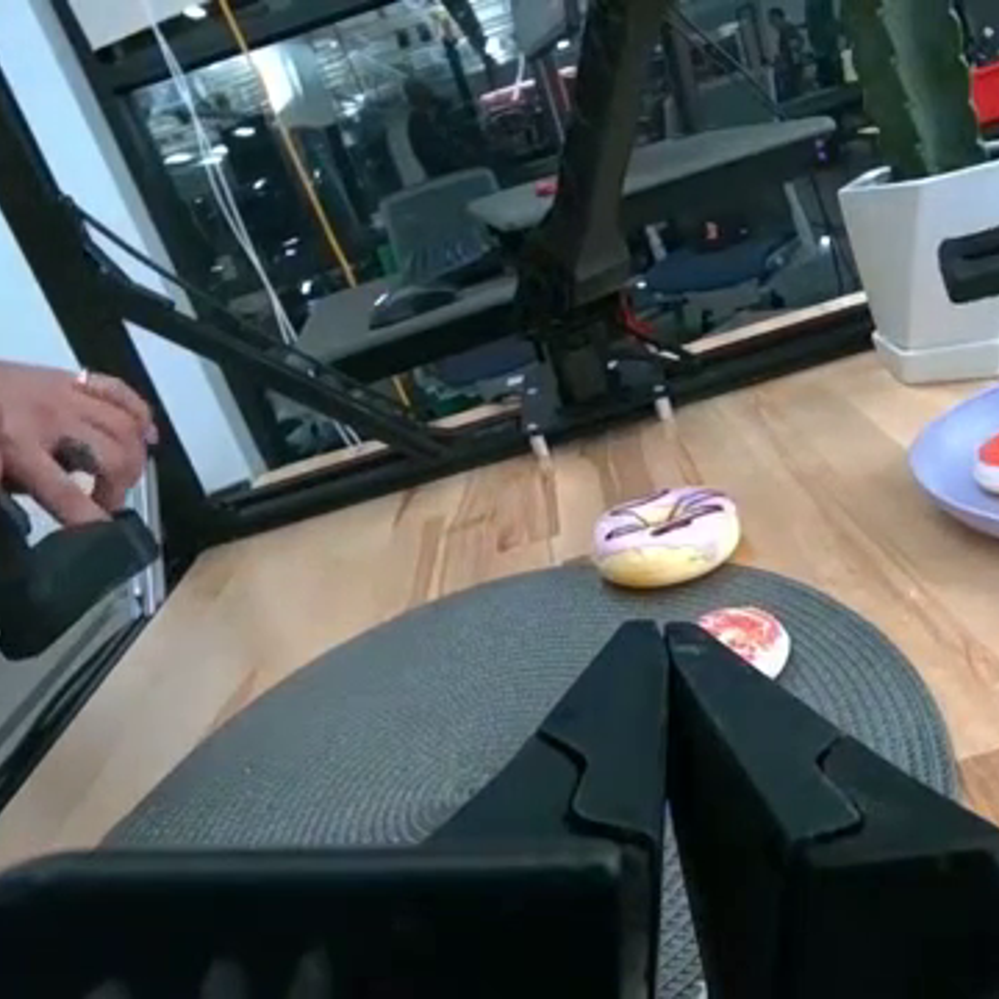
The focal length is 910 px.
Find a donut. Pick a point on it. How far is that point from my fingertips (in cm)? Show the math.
Where the fingertips would meet: pixel (672, 657), depth ~ 10.9 cm
Donut: pixel (670, 531), depth ~ 47.3 cm
Ahead = object depth - fingertip depth = 47.3 - 10.9 = 36.4 cm
Right of the fingertips ~ 3.4 cm
Down from the fingertips ~ -0.4 cm
Distance = sqrt(ahead**2 + right**2 + down**2) = sqrt(36.4**2 + 3.4**2 + (-0.4)**2) = 36.6 cm
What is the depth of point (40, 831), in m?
0.448
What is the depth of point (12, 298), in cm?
287.2
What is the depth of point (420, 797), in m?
0.380
